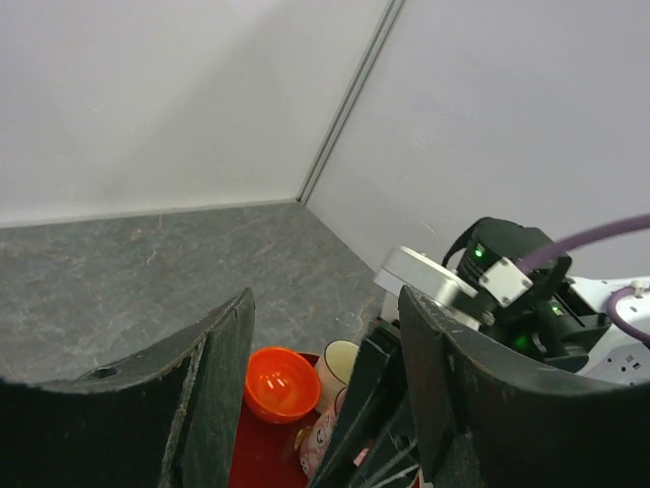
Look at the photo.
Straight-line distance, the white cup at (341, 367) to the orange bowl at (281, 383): 0.09m.
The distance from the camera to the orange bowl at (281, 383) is 0.57m.
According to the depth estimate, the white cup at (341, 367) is 0.58m from the camera.
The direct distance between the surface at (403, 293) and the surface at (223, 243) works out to 0.74m.
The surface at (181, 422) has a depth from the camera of 0.08m.
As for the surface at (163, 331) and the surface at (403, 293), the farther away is the surface at (163, 331).
